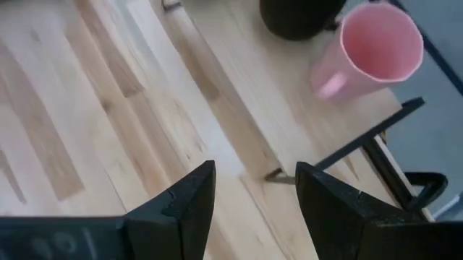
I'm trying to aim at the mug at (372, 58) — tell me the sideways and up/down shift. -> right: 15.5 cm and up: 4.0 cm
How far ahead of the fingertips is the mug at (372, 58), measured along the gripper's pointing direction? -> 19.9 cm
